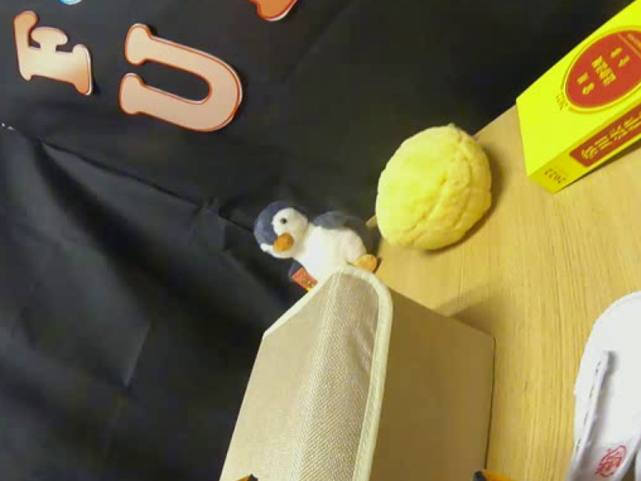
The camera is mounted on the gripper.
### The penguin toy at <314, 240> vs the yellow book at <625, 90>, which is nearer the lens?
yellow book

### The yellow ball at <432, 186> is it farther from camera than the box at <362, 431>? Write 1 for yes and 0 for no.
1

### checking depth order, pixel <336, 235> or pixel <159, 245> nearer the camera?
pixel <336, 235>

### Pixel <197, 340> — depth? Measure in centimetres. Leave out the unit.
108.7

